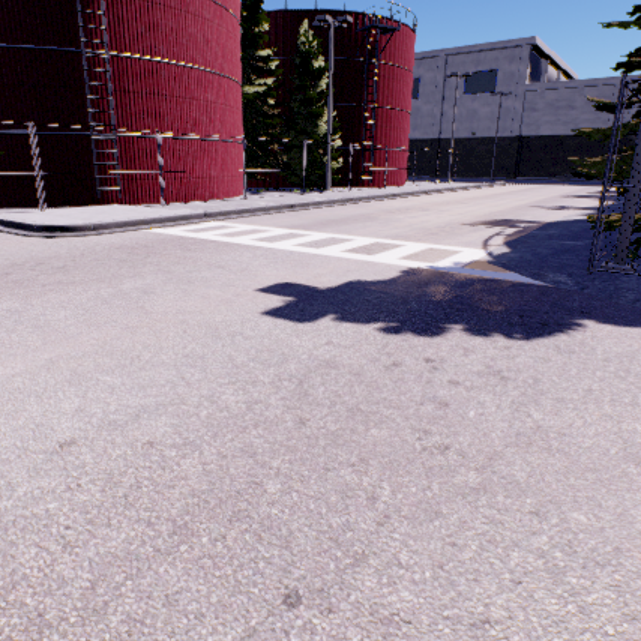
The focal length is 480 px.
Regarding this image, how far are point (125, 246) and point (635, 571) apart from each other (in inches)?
436

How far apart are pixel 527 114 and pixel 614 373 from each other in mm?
63146

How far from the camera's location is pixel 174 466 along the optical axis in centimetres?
318

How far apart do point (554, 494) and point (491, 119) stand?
6637 centimetres

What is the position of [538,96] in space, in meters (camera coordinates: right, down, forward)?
(25.56, -26.52, 57.27)

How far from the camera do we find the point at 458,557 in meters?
2.56

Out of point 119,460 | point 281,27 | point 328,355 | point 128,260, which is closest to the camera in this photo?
point 119,460

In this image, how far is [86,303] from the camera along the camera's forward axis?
21.8ft

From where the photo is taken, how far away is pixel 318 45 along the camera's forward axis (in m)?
30.9

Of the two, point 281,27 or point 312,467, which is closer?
point 312,467

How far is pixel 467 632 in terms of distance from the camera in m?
2.16

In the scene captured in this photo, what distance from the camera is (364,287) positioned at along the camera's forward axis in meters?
7.87

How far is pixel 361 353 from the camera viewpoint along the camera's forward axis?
5156mm

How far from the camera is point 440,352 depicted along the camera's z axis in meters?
5.26

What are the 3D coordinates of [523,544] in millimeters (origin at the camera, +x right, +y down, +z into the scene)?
(1067, 1181, 2666)

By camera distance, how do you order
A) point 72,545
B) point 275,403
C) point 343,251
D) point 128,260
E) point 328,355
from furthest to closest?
point 343,251 > point 128,260 > point 328,355 > point 275,403 > point 72,545

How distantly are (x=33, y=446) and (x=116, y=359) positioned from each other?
157 cm

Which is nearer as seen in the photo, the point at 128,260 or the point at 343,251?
the point at 128,260

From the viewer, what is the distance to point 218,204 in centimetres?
2148

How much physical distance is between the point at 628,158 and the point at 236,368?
28.5 ft

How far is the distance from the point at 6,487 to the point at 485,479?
118 inches

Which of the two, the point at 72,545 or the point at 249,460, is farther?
the point at 249,460

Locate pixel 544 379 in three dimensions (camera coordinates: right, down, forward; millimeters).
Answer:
(2089, 541, 4672)
